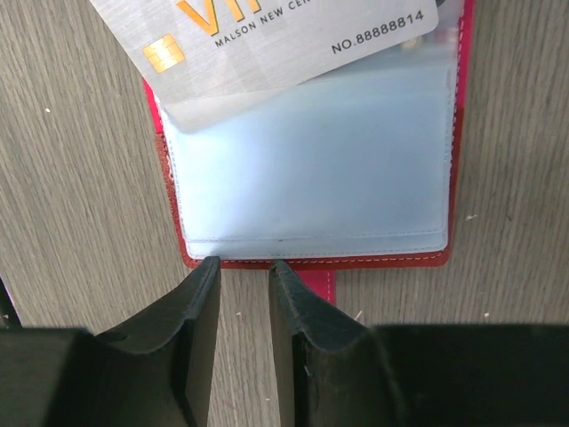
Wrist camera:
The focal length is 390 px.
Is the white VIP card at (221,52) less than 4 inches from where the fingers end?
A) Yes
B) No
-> A
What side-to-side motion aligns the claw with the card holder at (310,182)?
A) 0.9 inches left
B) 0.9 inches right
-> B
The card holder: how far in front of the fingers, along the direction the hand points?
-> 0.4 inches
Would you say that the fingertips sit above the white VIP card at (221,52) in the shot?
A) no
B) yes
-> A
